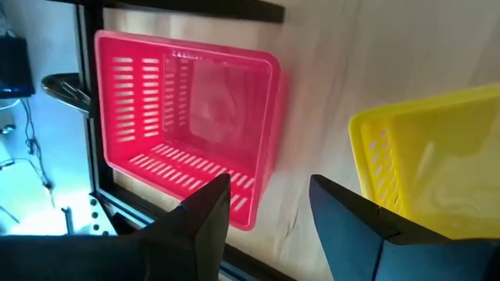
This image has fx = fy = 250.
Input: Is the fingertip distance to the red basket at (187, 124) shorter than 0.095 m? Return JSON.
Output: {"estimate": false}
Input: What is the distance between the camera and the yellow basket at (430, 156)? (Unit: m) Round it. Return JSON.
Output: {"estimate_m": 0.16}
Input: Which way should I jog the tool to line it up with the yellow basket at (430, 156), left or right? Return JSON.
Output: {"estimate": "right"}
